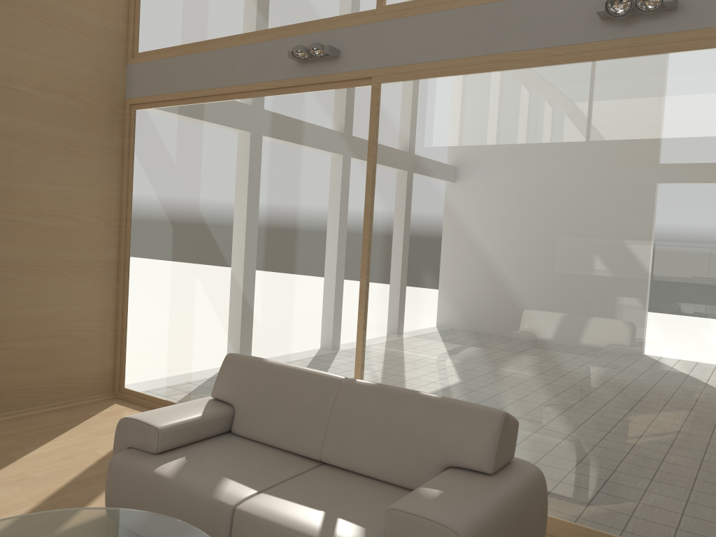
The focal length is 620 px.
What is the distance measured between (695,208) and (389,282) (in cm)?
180

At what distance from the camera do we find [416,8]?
3.90 meters

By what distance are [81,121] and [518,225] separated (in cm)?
378

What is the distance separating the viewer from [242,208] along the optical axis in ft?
15.7

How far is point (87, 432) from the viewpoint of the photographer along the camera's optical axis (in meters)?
4.68

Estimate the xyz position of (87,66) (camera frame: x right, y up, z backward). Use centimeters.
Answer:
(-228, 170, -522)

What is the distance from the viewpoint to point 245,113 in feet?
15.6

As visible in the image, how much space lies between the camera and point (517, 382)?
3553mm

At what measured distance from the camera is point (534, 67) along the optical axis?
3483 millimetres

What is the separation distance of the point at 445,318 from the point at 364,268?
0.66 metres

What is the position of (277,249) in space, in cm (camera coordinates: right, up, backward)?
(-60, 14, -459)

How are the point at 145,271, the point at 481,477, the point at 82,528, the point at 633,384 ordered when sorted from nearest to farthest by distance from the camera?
the point at 82,528 → the point at 481,477 → the point at 633,384 → the point at 145,271

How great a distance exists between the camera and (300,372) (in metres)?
3.42

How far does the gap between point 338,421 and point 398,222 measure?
1406mm

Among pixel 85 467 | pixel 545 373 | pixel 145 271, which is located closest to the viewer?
pixel 545 373

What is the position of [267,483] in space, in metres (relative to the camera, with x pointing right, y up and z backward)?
(-0.42, -1.00, -2.88)

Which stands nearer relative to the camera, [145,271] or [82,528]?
[82,528]

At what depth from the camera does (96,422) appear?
4.92m

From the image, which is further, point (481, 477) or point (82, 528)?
point (481, 477)

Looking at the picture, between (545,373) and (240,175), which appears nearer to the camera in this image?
(545,373)

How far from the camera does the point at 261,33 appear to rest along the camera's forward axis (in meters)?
4.66

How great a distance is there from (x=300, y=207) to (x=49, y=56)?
2.45 m

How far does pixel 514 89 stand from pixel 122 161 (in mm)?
3625
